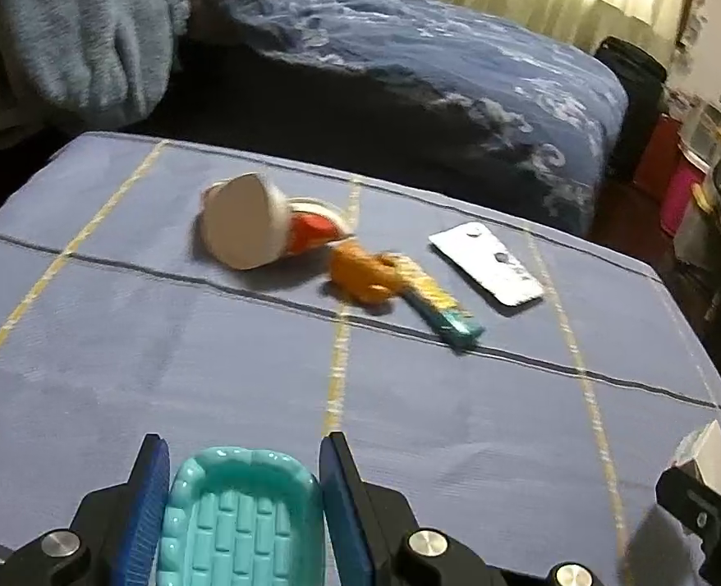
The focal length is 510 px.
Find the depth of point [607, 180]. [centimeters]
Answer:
It's roughly 252.2 centimeters from the lens.
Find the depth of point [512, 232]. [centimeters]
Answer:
It's roughly 42.0 centimeters from the lens.
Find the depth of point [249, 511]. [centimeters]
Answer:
It's roughly 10.0 centimeters from the lens.
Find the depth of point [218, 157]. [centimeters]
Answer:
It's roughly 38.0 centimeters from the lens.
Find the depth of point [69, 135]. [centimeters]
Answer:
It's roughly 52.5 centimeters from the lens.
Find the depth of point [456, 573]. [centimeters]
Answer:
It's roughly 6.7 centimeters from the lens.
